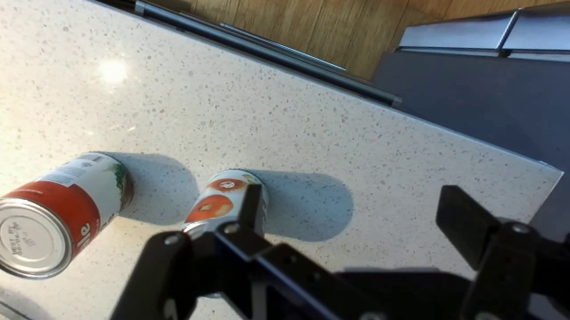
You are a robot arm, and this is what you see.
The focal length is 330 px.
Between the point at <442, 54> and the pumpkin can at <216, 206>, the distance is 28.1 inches.
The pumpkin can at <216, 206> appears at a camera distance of 10.7 inches.
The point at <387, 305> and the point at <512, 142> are 18.1 inches apart.
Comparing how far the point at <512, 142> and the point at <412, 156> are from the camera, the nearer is the point at <412, 156>.
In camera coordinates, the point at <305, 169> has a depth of 13.9 inches.
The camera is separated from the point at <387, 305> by 3.2 inches.
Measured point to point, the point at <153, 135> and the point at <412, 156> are 10.8 inches apart.
